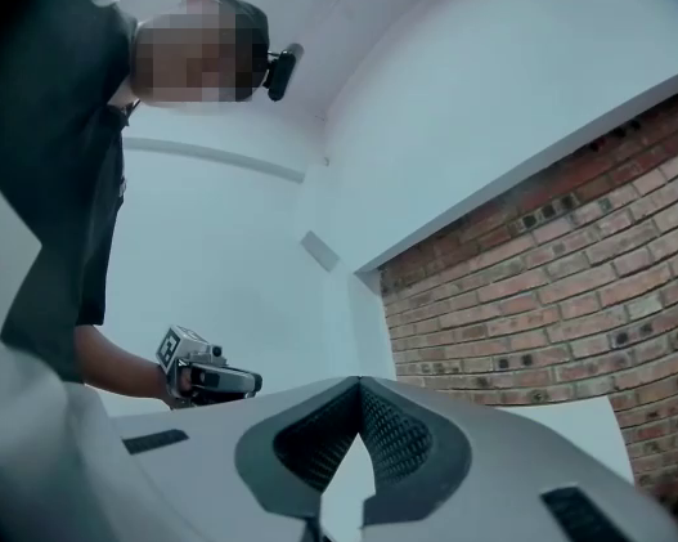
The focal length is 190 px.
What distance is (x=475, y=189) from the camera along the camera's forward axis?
478 mm

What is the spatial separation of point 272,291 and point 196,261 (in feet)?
1.278

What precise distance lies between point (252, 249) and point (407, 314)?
837 millimetres

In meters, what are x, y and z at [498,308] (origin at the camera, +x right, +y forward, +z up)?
(0.517, 0.498, -0.116)

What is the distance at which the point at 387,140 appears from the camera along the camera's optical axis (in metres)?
0.851

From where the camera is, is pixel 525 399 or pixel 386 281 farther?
pixel 386 281

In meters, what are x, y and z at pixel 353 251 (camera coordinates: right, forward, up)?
(0.072, 1.001, 0.101)

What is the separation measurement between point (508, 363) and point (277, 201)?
138.2 centimetres

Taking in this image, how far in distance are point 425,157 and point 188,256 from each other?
110.8 centimetres

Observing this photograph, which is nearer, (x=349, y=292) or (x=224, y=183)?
(x=349, y=292)

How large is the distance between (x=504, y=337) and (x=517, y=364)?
0.098 m

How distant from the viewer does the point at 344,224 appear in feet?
3.620

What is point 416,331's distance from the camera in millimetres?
782

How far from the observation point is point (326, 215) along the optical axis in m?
1.071

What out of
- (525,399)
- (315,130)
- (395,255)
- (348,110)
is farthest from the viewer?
(315,130)

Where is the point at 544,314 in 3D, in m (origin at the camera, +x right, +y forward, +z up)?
(0.591, 0.368, -0.118)

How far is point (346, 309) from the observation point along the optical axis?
914mm

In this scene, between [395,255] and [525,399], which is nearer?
[525,399]

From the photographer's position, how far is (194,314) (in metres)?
0.739

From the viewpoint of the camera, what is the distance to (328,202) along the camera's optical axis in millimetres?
1124

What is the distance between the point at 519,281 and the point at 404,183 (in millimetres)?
566

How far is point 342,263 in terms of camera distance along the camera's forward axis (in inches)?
39.72

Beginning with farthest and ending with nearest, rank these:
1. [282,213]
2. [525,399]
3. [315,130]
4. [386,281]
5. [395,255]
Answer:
[315,130] > [282,213] > [386,281] > [395,255] > [525,399]
